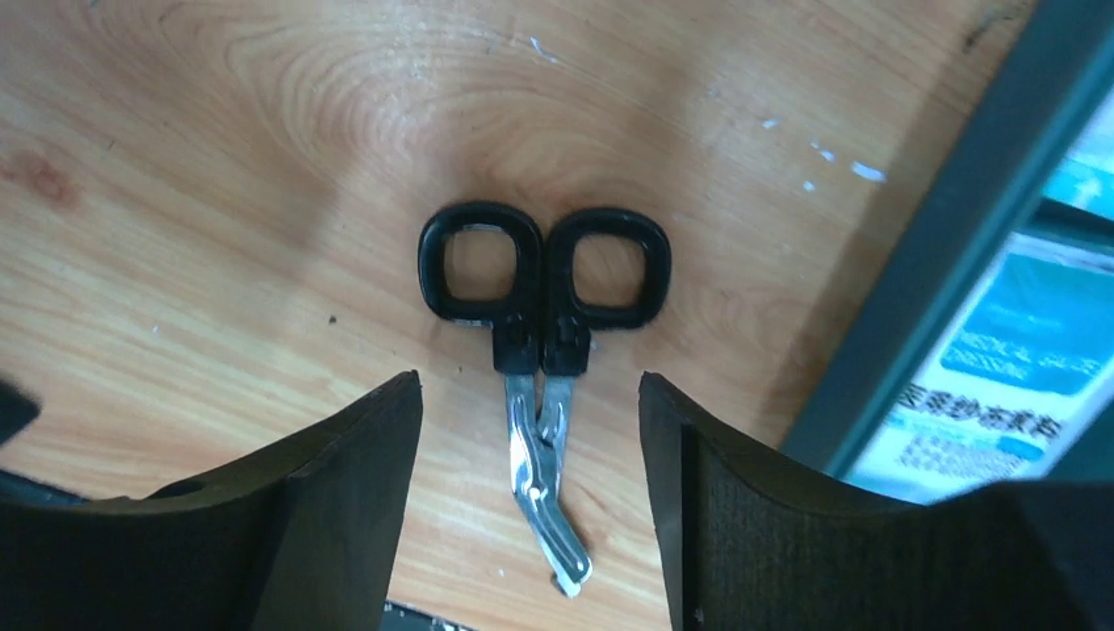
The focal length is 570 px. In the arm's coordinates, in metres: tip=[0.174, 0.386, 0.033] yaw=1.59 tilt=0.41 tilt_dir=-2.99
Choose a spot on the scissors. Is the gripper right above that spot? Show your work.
Scissors: at (539, 321)
Where the gripper would land: (532, 370)
Gap right in the image: about 0.002 m
Gap up in the image: about 0.015 m
Image right, in the arm's axes = (cos(yaw), sin(yaw)) = (cos(1.59), sin(1.59)) = (-0.019, 1.000)
Image up, in the arm's axes = (-sin(yaw), cos(yaw)) = (-1.000, -0.019)
Move = gap right * image right + gap up * image up = 0.002 * (-0.019, 1.000) + 0.015 * (-1.000, -0.019) = (-0.015, 0.002) m
Target = tip + move = (0.174, 0.386) + (-0.015, 0.002) = (0.159, 0.388) m
Distance to move = sqrt((-0.015)^2 + 0.002^2) = 0.015 m
Lined up (within 0.02 m)? 0.015 < 0.02, so yes
